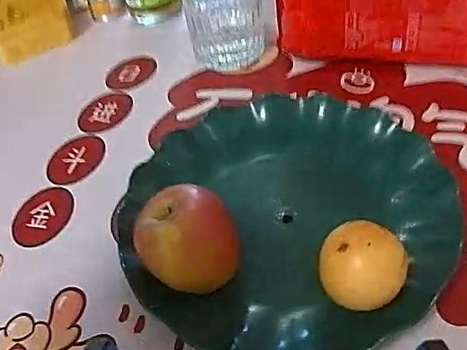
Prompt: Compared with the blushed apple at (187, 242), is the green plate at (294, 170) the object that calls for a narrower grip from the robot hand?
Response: no

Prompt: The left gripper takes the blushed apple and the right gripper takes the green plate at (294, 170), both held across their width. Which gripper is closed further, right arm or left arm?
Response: left arm

